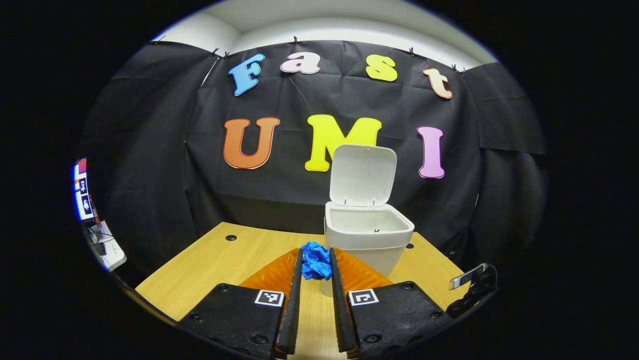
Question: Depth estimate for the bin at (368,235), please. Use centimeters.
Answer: 25.9 cm.

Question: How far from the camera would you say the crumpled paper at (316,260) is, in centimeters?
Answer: 12.4 cm.

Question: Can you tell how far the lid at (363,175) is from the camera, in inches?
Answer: 16.3 in.

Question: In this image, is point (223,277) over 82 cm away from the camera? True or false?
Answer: False.

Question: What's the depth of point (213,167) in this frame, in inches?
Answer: 27.0 in.

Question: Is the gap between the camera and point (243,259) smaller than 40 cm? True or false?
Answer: False.

